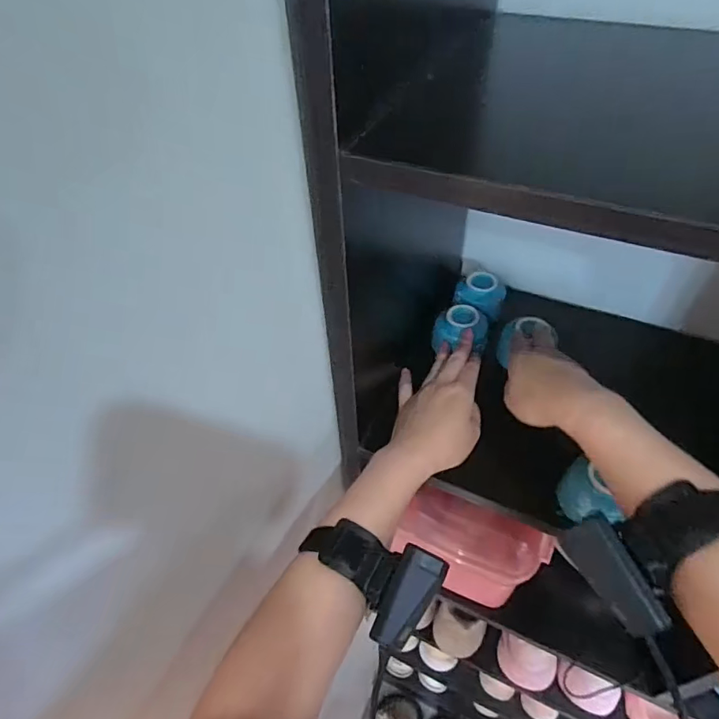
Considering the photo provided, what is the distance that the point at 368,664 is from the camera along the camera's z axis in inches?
48.55

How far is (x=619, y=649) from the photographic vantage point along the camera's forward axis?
616 millimetres

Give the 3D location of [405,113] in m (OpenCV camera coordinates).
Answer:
(0.044, -0.234, 0.477)

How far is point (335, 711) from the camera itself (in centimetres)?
117.5

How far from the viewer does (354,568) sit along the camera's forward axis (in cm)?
35.2

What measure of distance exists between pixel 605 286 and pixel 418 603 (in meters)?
0.459

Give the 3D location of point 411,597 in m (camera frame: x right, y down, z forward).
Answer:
(0.037, 0.169, 0.350)

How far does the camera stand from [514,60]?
1.553 feet

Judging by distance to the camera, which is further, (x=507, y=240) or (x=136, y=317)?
(x=507, y=240)

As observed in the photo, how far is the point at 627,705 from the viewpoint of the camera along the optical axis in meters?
0.772

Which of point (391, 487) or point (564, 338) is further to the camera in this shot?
point (564, 338)

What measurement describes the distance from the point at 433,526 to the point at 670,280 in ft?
1.382

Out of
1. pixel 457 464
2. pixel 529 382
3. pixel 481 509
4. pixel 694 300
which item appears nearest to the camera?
pixel 529 382

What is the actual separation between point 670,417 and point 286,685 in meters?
0.593

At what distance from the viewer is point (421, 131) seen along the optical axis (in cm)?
49.2

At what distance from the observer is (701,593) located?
10.66 inches

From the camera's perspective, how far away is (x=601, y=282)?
0.617 meters

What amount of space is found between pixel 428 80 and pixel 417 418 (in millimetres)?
315

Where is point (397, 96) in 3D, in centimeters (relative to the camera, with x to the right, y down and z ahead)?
(3.5, -24.5, 46.7)

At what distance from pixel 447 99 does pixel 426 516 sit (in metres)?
0.503

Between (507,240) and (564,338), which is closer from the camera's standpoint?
(507,240)

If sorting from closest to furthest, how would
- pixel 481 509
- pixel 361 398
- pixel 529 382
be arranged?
pixel 529 382
pixel 361 398
pixel 481 509

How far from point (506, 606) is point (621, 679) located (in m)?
0.153
